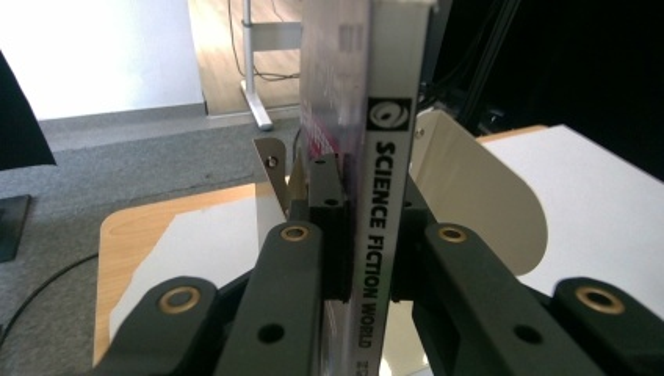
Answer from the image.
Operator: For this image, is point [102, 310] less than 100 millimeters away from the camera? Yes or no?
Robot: No.
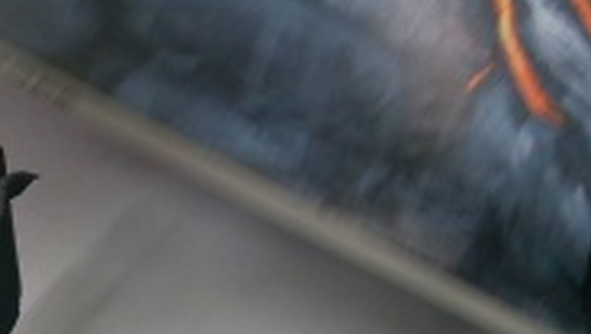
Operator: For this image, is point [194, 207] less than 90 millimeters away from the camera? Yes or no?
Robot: No.
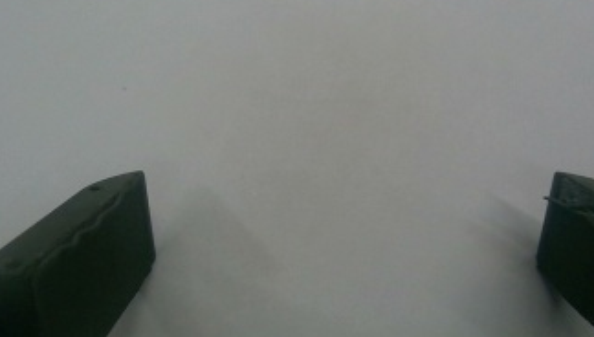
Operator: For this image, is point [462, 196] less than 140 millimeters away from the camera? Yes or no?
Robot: Yes.
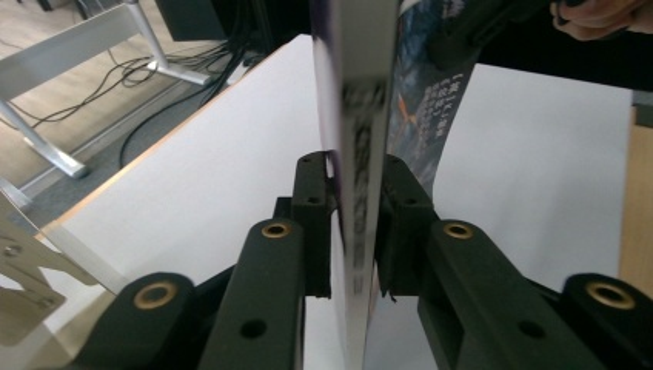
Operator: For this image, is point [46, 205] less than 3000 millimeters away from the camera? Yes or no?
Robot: Yes.
